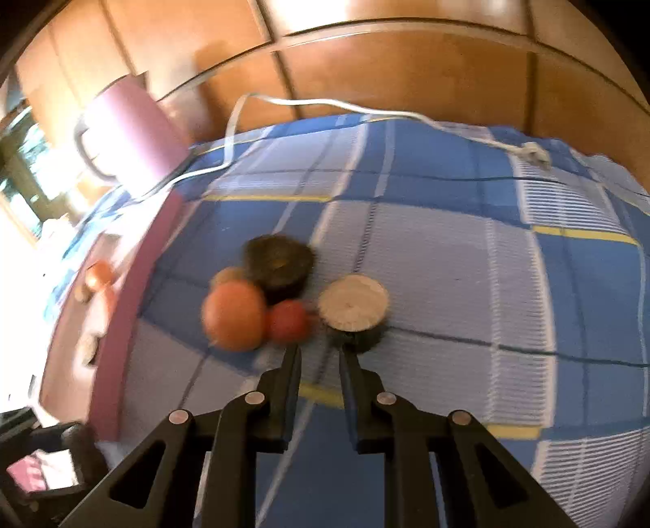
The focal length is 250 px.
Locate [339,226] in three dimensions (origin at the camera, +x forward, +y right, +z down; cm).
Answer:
(18.8, 1.5, -4.4)

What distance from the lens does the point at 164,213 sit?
0.783ft

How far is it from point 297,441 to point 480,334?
112 millimetres

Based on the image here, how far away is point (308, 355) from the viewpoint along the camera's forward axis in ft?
0.44

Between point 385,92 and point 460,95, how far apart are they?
0.11 metres

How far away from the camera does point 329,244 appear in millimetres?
180

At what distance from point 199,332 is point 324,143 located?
0.26 m

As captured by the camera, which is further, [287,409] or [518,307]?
[518,307]

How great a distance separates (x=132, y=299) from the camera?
0.18m

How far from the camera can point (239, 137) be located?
14.69 inches

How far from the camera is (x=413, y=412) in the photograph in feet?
0.23

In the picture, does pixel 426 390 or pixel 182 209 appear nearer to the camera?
pixel 426 390

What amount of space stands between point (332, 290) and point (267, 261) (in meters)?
0.05

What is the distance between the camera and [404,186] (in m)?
0.20

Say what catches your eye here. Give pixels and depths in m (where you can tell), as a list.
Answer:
- small red fruit (287, 320): 0.126 m
- tan fruit (228, 275)

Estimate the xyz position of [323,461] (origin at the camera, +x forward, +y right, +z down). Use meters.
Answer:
(0.098, 0.002, 0.085)

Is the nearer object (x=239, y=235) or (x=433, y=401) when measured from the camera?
(x=433, y=401)

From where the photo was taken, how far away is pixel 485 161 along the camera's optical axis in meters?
0.17
